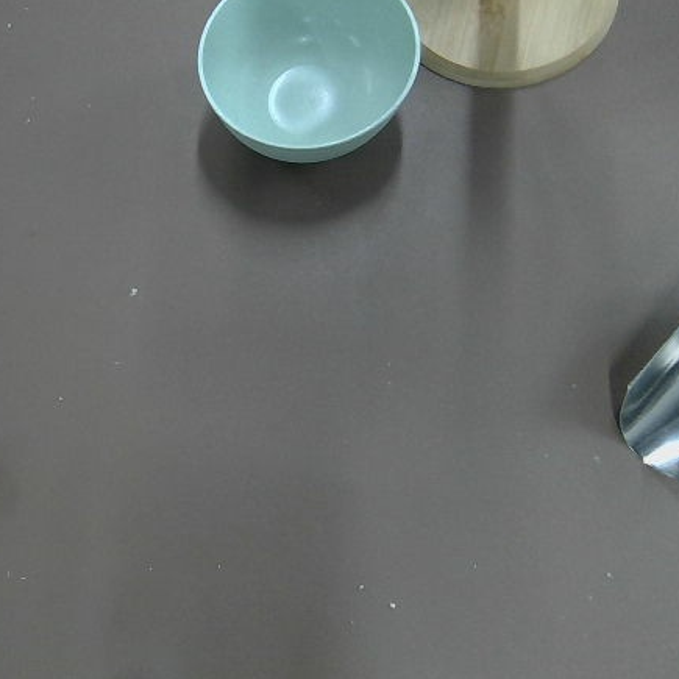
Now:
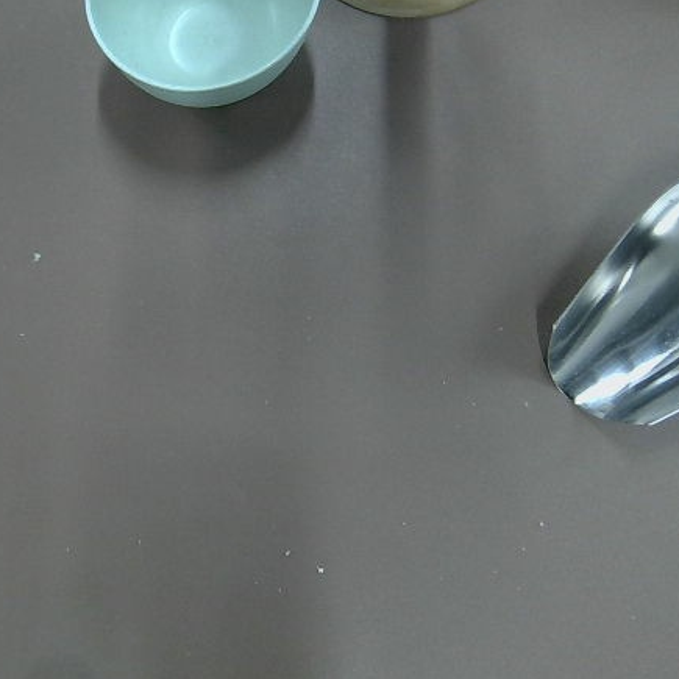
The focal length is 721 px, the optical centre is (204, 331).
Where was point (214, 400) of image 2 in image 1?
[296, 437]
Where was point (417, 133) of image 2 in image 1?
[499, 197]
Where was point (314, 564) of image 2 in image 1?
[385, 599]
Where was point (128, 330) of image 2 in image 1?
[217, 365]
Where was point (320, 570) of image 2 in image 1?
[393, 606]
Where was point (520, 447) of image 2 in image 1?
[589, 500]
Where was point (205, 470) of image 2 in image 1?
[284, 503]
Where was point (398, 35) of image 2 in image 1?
[484, 104]
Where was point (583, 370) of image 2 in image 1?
[653, 431]
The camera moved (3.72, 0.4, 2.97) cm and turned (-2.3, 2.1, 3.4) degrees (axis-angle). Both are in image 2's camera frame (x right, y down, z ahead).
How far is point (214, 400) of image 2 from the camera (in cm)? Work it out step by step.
Same point in image 1: (296, 437)
Lens distortion: small
Corrected for the turn = (296, 437) rotated by (2.3, -2.1, -3.4) degrees = (274, 402)
Disparity in x = 274 − 214 = 60 px
Pixels from centre = 274 − 204 = 70 px
Depth = (focal length × move right − pixels from centre × move ahead) / disparity = (721 × 3.72 − 70 × 2.97) / 60 = (2682.12 − 207.9) / 60 = 2474.22 / 60 = 41.2 cm
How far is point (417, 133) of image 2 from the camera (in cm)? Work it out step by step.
Same point in image 1: (499, 197)
Lens distortion: small
Corrected for the turn = (499, 197) rotated by (2.3, -2.1, -3.4) degrees = (462, 152)
Disparity in x = 462 − 417 = 45 px
Pixels from centre = 462 − 204 = 258 px
Depth = (focal length × move right − pixels from centre × move ahead) / disparity = (721 × 3.72 − 258 × 2.97) / 45 = (2682.12 − 766.26) / 45 = 1915.86 / 45 = 42.6 cm
